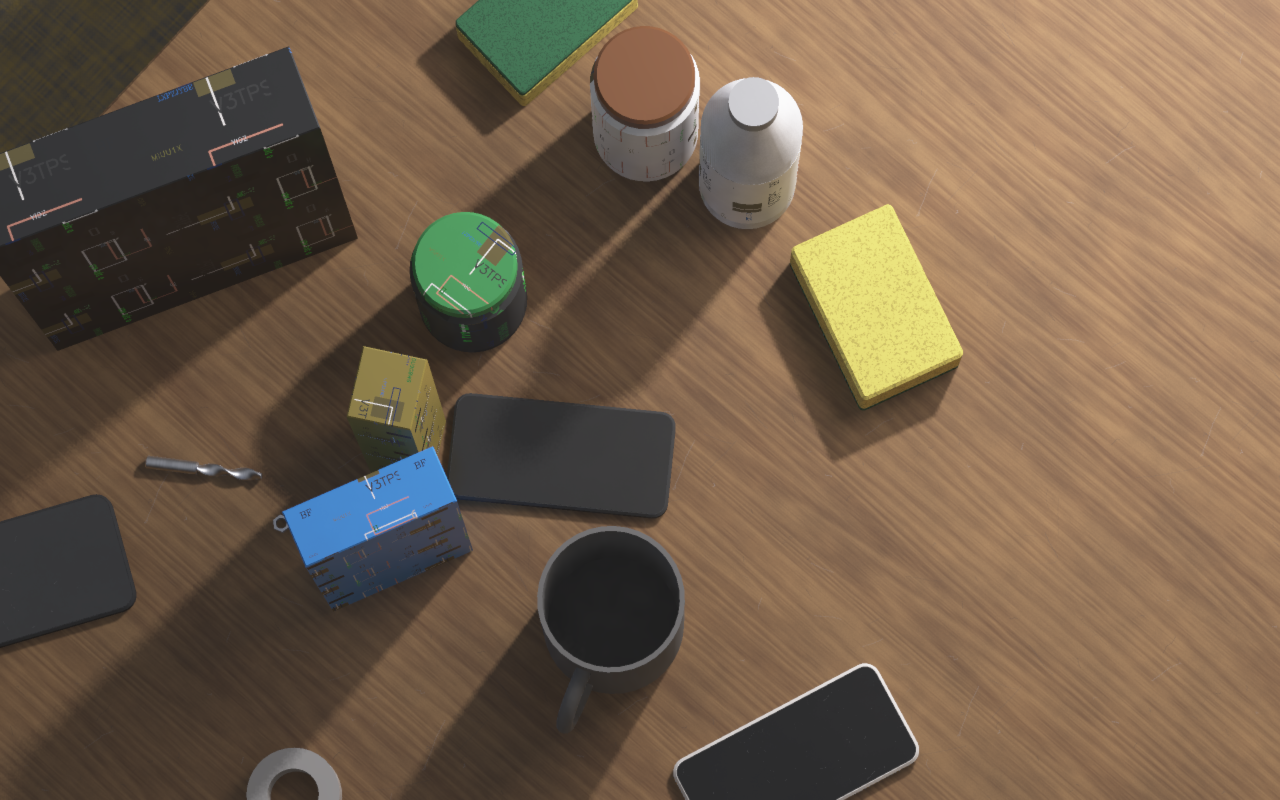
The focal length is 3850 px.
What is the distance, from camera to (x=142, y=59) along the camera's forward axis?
337.2cm

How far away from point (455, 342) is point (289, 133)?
0.27 m

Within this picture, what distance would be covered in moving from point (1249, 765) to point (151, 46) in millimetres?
1375

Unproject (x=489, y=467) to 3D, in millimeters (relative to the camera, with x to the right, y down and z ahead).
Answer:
(-95, 43, 2433)

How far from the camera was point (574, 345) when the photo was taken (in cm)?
245.6

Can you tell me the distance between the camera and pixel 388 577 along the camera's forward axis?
239.2cm

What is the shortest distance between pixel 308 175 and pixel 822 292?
346 millimetres

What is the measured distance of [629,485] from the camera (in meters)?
2.43

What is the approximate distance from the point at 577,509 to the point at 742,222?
0.21 m

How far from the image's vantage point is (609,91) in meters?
2.35

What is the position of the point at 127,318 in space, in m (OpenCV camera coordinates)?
(-0.326, -0.052, 2.445)

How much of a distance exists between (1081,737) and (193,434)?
23.34 inches

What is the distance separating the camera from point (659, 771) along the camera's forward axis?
7.887 ft

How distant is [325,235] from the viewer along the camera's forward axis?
2432mm

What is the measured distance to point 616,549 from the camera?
239.2 cm

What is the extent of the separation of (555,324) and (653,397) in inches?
3.10

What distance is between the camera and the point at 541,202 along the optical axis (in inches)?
97.41

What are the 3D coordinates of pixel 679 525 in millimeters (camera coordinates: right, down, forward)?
(25, 79, 2433)
